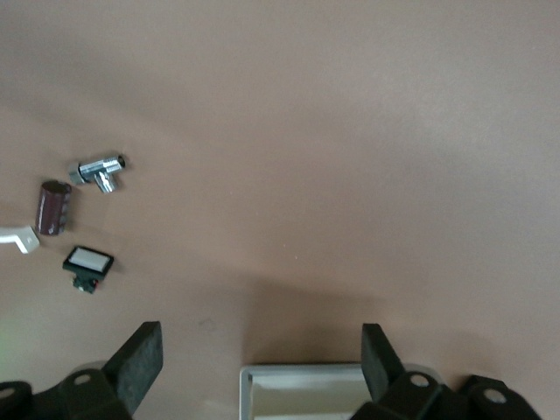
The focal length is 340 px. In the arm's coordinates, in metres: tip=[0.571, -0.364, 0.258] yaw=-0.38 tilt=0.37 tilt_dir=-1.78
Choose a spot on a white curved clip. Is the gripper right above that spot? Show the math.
White curved clip: pixel (24, 236)
Where the gripper would land: (258, 169)
Offset right in the image ≈ -0.289 m
Offset up in the image ≈ -0.069 m
Image right, in the arm's axes = (cos(yaw), sin(yaw)) = (cos(-0.38), sin(-0.38)) = (0.929, -0.371)
Image up, in the arm's axes = (-sin(yaw), cos(yaw)) = (0.371, 0.929)
Move = offset right * image right + offset up * image up = -0.289 * (0.929, -0.371) + (-0.069) * (0.371, 0.929) = (-0.294, 0.043) m
New position = tip + move = (0.571, -0.364) + (-0.294, 0.043) = (0.277, -0.321) m
Length of the move = sqrt((-0.294)^2 + 0.043^2) = 0.297 m
Lined up (within 0.02 m)? 0.297 >= 0.02, so no
